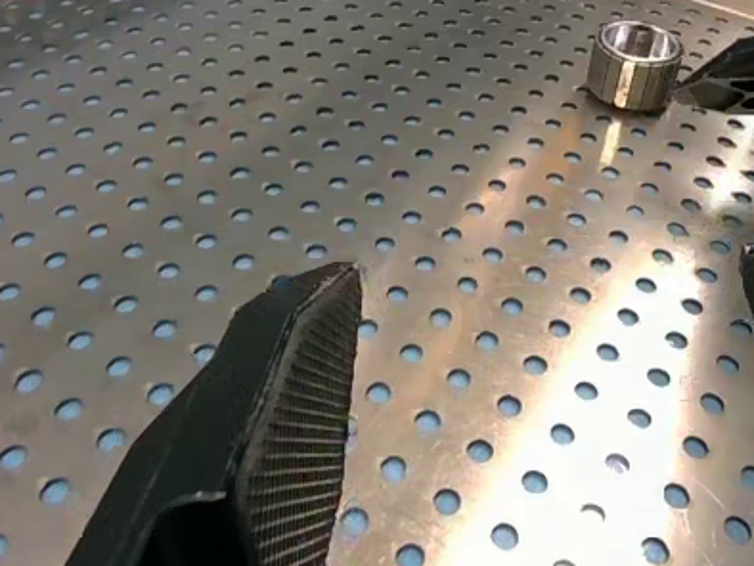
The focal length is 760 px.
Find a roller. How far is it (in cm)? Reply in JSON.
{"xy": [634, 65], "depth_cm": 28.4}
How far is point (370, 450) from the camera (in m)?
0.179
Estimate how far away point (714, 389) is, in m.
0.200
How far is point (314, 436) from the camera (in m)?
0.082
